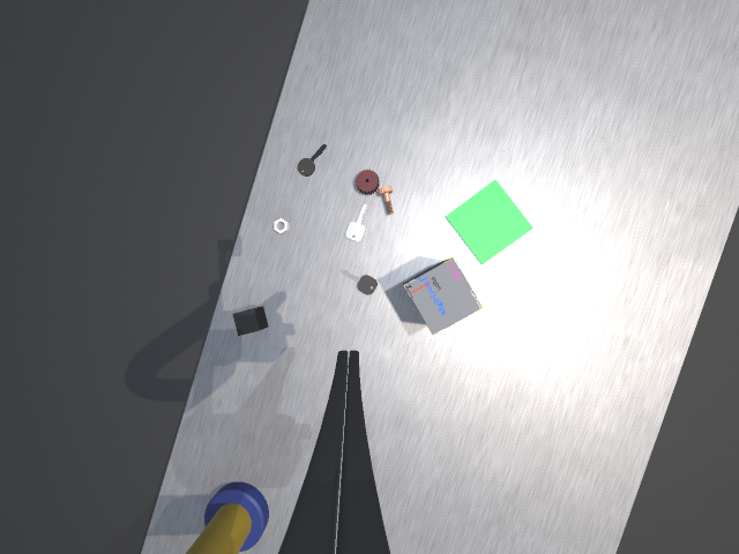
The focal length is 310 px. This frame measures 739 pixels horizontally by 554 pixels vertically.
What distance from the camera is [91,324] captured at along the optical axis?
116.3cm

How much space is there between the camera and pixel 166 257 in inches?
44.69

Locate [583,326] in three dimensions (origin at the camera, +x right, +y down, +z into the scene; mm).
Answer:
(288, 66, 412)

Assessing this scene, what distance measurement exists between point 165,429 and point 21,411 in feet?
1.972

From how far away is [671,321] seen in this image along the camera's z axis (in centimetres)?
40.2

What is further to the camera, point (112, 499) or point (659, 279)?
point (112, 499)

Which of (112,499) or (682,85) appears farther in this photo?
(112,499)

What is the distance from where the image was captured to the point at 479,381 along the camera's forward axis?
1.392ft

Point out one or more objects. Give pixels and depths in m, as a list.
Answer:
- box (442,296): 0.352 m
- key (357,227): 0.435 m
- bolt (386,193): 0.422 m
- cube (251,321): 0.420 m
- nut (277,226): 0.444 m
- tile (489,222): 0.420 m

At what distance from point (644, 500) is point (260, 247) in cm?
140.9

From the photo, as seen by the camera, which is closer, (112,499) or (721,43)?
(721,43)

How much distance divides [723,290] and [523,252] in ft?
3.492

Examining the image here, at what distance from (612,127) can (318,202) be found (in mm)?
411

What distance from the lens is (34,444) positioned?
118.6 cm

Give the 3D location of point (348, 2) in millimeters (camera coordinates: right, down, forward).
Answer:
(-31, -394, 440)

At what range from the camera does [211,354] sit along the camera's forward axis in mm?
459

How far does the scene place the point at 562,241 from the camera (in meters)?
0.414

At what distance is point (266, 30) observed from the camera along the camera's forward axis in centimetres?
109.9
